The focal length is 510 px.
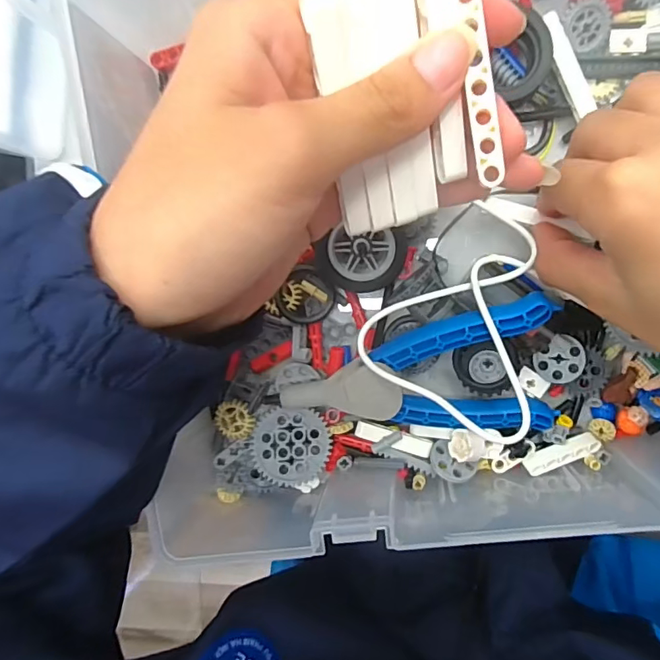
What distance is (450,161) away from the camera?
161 millimetres

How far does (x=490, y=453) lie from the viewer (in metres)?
0.247

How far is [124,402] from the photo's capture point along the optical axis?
0.147 metres

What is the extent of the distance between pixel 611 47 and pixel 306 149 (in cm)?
19.0

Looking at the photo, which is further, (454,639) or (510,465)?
(454,639)

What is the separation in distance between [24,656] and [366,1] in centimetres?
27.5

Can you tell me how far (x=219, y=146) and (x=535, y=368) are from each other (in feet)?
0.607

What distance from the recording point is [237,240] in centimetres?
12.5

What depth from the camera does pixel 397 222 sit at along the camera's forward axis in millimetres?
173

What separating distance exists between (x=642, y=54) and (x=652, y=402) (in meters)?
0.161

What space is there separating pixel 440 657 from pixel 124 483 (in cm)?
27.2

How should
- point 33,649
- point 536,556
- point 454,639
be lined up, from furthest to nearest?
point 454,639
point 536,556
point 33,649

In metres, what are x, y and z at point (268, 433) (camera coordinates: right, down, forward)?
(-0.030, 0.052, 0.256)

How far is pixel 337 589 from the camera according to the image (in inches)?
14.15

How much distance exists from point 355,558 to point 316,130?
1.099 ft

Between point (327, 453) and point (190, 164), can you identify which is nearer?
point (190, 164)

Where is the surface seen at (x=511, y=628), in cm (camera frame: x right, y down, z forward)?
(11.2, 18.3, 29.6)

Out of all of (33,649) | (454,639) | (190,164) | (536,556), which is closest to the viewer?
(190,164)

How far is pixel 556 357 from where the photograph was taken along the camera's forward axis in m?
0.238

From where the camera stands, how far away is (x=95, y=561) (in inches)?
10.61

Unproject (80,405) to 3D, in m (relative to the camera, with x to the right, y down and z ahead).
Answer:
(-0.067, 0.021, 0.144)

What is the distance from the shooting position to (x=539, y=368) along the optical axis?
24.2cm
